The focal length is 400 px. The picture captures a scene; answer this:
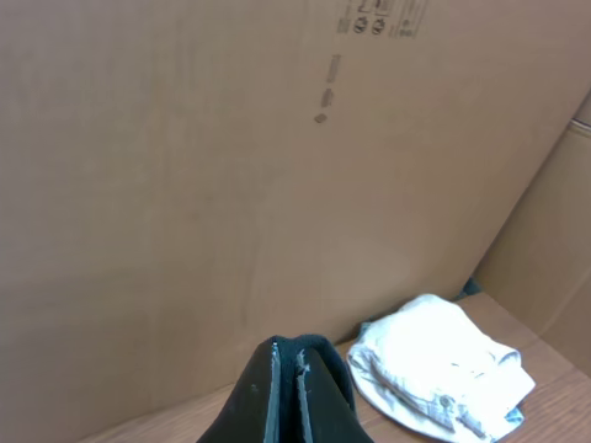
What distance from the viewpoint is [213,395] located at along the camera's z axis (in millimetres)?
702

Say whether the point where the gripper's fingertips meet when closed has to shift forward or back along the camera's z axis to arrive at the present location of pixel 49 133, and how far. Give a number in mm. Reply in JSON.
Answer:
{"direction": "forward", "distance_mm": 220}

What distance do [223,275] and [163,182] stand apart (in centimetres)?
17.7

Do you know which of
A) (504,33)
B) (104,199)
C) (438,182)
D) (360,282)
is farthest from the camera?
(360,282)

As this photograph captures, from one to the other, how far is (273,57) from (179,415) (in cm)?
58.7

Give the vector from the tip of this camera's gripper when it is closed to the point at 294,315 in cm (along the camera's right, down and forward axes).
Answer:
(0.0, 12.8, 59.4)

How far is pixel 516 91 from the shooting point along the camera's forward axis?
62.3cm

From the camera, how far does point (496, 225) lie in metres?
0.910

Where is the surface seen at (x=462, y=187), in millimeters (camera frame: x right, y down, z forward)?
(301, -61, 723)

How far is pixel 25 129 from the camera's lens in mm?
305

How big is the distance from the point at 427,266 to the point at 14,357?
726 millimetres

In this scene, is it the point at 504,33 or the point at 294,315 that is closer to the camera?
the point at 504,33

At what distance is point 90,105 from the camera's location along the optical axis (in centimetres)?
31.7

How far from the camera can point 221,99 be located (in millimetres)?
374

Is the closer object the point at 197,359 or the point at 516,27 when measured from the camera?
the point at 516,27

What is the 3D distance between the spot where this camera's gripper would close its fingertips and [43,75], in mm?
301

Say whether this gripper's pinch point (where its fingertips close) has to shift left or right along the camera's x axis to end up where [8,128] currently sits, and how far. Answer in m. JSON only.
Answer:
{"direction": "left", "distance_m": 0.216}

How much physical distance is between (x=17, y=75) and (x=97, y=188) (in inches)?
4.44

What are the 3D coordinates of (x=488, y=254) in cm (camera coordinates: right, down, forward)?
(48.7, 8.3, 101.0)

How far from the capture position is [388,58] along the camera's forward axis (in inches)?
17.71

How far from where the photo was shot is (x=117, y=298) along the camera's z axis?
18.21 inches

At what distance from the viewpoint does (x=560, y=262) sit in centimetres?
85.8

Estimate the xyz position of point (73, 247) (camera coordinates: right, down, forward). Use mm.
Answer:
(-219, 26, 391)

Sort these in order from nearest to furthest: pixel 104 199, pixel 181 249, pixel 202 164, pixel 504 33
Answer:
pixel 104 199, pixel 202 164, pixel 181 249, pixel 504 33

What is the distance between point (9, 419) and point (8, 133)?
40.2 centimetres

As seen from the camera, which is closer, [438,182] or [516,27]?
[516,27]

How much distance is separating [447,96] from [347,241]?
0.255 m
